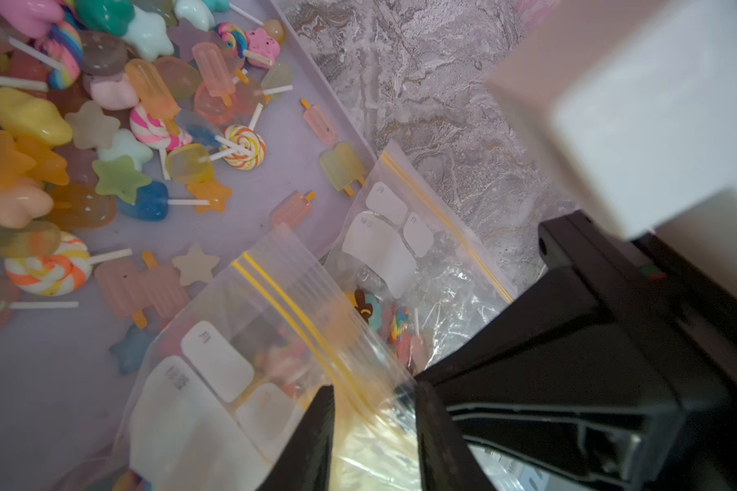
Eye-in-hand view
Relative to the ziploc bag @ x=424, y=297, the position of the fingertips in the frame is lower.
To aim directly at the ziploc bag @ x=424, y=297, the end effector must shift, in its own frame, down.
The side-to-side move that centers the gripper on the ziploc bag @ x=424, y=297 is 0.039 meters to the right.
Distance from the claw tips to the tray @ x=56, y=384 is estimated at 0.149 meters.
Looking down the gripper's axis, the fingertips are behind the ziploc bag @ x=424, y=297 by 0.115 meters.
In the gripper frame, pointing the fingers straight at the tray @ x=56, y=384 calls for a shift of 0.145 meters to the left and 0.023 meters down.
